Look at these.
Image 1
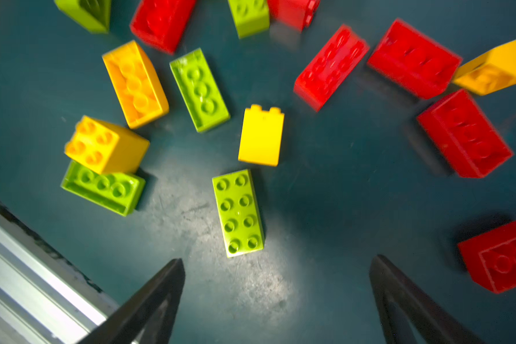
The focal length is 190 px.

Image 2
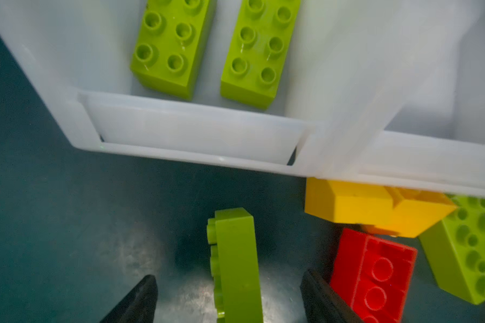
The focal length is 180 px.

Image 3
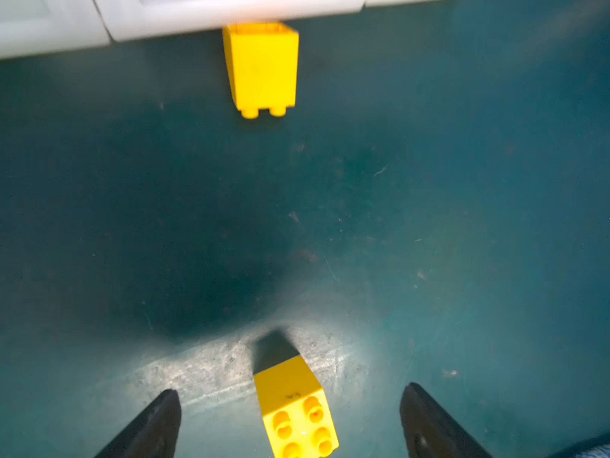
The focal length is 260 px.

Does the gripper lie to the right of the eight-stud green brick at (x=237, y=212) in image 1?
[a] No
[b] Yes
b
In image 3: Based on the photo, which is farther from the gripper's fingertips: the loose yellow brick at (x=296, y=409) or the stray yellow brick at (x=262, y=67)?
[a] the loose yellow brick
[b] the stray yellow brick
b
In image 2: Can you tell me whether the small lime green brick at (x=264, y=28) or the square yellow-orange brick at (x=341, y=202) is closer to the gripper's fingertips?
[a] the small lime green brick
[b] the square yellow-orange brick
b
